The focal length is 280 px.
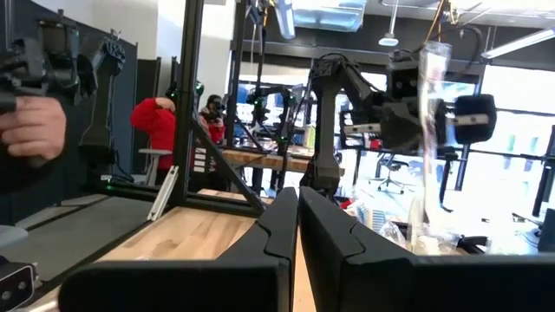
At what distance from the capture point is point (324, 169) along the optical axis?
0.68 metres

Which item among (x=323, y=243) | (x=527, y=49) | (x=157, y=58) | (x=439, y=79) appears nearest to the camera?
(x=323, y=243)

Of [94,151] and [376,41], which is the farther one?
[376,41]

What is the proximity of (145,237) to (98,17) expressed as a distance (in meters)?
3.83

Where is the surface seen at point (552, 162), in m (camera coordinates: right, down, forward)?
(3.312, 0.111, 3.349)

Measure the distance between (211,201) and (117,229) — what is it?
245mm

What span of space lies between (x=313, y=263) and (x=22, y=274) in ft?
1.39

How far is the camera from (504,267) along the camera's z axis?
0.114ft

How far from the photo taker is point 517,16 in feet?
12.60

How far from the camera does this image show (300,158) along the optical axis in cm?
182.4

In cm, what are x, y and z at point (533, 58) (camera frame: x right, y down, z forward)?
(370.0, -135.9, 401.7)

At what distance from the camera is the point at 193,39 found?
0.69 meters

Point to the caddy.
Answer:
(297, 220)

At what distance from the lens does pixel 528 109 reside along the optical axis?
4.14m

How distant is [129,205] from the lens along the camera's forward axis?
0.72m

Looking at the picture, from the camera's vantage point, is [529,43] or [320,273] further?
[529,43]

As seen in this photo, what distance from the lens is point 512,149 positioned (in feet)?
13.92

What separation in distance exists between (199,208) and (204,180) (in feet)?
3.72
